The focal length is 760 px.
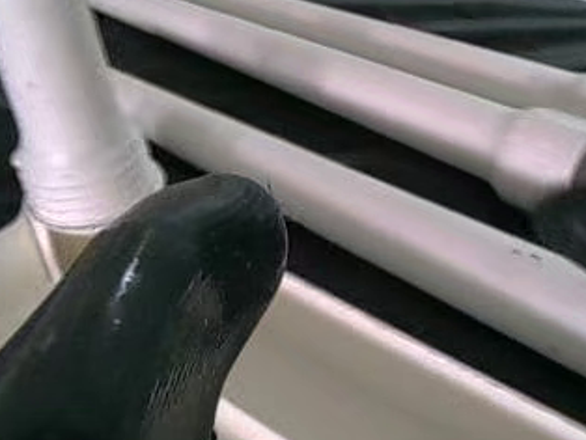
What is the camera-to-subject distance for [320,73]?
1.467ft

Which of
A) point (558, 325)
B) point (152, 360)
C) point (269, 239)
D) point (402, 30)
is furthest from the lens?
point (402, 30)

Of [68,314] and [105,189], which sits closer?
[68,314]

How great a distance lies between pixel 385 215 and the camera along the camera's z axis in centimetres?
30.9

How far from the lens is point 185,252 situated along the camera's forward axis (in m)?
0.078

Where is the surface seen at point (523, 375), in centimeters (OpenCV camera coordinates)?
(8.5, 5.8, 27.4)

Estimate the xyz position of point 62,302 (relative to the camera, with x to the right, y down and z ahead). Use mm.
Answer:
(-20, 7, 70)

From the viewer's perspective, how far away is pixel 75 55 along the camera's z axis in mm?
281

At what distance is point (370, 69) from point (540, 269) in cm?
19.1

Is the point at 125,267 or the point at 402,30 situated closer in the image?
the point at 125,267

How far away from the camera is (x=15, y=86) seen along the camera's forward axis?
28.6 cm

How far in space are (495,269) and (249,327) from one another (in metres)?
0.199

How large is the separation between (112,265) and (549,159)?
295 mm

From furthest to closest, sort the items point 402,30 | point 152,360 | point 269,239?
1. point 402,30
2. point 269,239
3. point 152,360

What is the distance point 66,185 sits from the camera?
0.302 m

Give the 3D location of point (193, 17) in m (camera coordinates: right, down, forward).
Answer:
(-0.068, -0.141, 0.532)

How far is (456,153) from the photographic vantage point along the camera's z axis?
374 mm

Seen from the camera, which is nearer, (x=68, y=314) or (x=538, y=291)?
(x=68, y=314)

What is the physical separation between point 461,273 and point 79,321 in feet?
0.766

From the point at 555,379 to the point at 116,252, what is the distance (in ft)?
0.765

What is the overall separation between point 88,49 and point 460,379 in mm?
177

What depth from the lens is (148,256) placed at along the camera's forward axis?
0.075 m

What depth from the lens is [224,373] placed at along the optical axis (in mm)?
91
